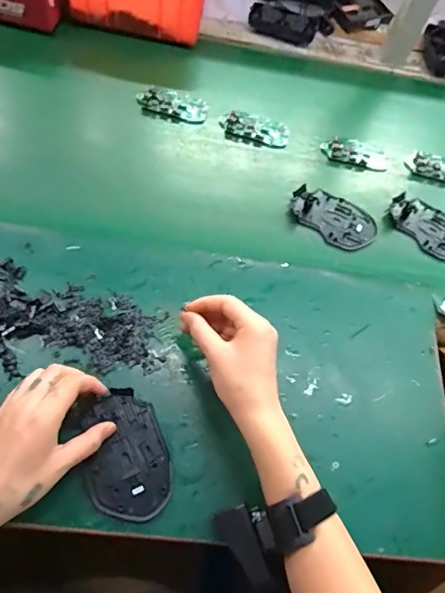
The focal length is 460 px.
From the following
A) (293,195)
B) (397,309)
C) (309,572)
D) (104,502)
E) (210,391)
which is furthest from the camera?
(293,195)

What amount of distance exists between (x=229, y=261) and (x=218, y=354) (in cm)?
16.1

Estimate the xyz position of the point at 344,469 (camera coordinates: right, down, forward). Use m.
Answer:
(0.121, 0.171, 0.455)

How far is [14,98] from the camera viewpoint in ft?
2.06

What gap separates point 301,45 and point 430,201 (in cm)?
33.8

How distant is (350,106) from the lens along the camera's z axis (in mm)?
772

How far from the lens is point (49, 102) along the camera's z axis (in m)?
0.63

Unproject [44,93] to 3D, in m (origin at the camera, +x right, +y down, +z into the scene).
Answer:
(-0.248, -0.283, 0.640)

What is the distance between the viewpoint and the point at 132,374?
466mm

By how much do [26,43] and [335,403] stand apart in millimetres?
679

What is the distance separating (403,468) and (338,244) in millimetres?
272

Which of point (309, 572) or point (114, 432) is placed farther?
point (114, 432)

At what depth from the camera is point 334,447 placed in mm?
464

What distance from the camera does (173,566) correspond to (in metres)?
0.47

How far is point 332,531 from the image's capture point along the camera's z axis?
358 mm

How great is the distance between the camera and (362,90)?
0.77 meters

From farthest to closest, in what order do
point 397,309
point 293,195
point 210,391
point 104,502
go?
point 293,195 > point 397,309 > point 210,391 > point 104,502

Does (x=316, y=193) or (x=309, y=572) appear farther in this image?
(x=316, y=193)

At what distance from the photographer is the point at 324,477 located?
0.45 metres

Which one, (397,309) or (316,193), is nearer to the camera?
(397,309)

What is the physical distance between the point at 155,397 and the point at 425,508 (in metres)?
0.29

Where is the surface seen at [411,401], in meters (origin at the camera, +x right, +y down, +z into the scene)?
(0.206, 0.115, 0.500)

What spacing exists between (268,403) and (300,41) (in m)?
0.62
